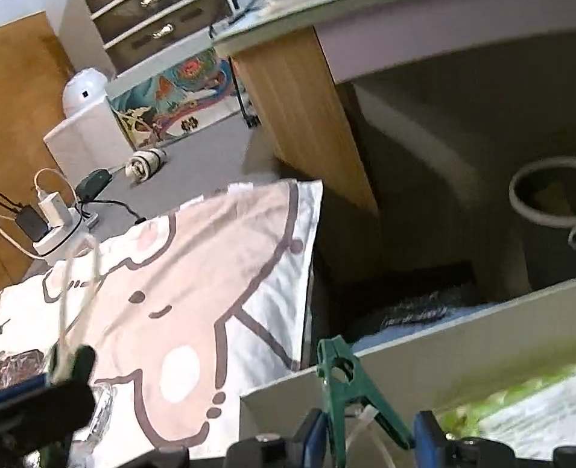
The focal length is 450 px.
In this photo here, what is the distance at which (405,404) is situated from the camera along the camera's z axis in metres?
0.270

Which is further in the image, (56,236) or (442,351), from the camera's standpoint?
(56,236)

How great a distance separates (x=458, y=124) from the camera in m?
1.361

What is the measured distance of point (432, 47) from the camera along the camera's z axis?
0.602 metres

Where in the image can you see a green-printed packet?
[558, 404]

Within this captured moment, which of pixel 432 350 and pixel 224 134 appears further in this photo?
pixel 224 134

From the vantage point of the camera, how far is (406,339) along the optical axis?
0.812ft

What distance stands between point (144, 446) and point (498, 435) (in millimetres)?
281

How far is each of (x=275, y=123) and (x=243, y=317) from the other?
1.223 ft

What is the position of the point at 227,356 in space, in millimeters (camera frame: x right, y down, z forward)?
(-55, 103, 373)

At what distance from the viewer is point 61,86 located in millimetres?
1196

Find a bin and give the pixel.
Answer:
(567, 211)

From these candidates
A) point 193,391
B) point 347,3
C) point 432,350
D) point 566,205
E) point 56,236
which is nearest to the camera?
point 432,350

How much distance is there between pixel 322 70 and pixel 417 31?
150mm

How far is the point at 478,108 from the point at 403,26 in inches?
34.31

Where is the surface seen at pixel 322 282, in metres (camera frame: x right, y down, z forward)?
(0.064, 0.089, 0.811)

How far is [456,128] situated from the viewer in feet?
4.495

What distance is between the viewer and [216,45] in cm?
61.1

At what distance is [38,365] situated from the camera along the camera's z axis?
20.29 inches
